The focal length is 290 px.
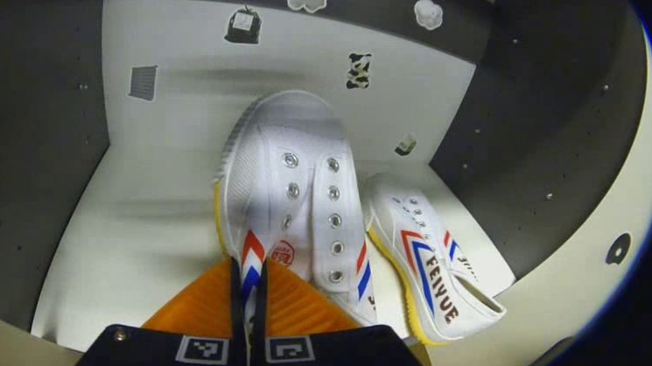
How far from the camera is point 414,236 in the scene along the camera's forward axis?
239 mm

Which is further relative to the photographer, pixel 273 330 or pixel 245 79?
pixel 245 79

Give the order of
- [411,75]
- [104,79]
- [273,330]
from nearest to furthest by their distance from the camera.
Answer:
1. [273,330]
2. [104,79]
3. [411,75]

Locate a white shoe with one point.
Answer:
(293, 183)

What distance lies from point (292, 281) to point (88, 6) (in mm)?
255

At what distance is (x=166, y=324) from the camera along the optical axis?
0.075 meters

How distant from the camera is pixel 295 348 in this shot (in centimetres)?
6.8

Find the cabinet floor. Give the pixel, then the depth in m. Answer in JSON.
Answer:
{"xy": [127, 244], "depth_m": 0.177}

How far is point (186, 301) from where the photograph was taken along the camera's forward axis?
0.300 feet

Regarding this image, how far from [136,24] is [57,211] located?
0.196 m

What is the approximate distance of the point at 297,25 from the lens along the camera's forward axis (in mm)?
220

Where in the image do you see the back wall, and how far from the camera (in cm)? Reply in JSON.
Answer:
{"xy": [214, 60], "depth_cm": 21.9}

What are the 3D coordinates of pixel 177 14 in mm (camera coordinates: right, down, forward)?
(-119, -162, 170)

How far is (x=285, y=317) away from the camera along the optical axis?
94mm

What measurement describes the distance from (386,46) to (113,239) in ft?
1.118

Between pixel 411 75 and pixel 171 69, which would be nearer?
pixel 171 69

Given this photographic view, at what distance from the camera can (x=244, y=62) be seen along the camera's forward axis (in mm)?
231

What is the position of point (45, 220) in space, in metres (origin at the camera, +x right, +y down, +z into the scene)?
(-0.188, 0.043, 0.120)

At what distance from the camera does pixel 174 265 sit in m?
0.185

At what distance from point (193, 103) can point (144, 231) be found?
151 millimetres
